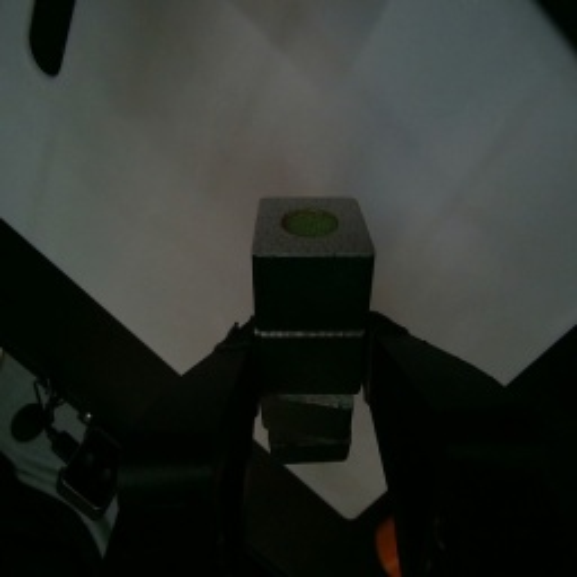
Pixel (244,260) has a depth from the camera of 21 cm.
The distance between the camera and pixel (296,188) comes out to 19 cm.
Measured point to point, pixel (296,188) and pixel (244,260) are 5 cm apart.
